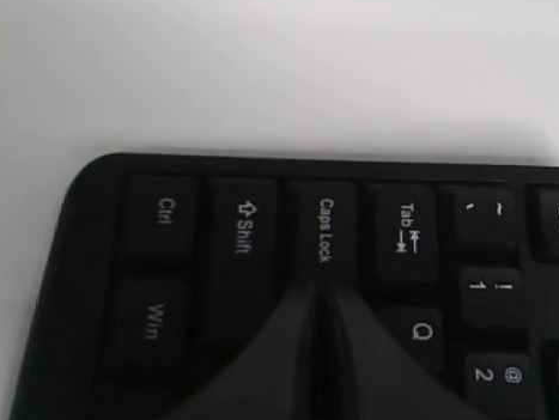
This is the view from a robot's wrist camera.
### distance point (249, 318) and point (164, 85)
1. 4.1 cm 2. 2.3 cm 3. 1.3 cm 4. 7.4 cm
4.

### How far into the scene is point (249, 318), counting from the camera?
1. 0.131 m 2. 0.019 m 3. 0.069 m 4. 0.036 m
1.

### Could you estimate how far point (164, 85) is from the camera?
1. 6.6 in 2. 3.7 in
1.

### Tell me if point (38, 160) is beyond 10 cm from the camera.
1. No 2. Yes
2.

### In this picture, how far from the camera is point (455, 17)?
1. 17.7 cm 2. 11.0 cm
1.

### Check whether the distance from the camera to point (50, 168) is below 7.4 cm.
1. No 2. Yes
1.

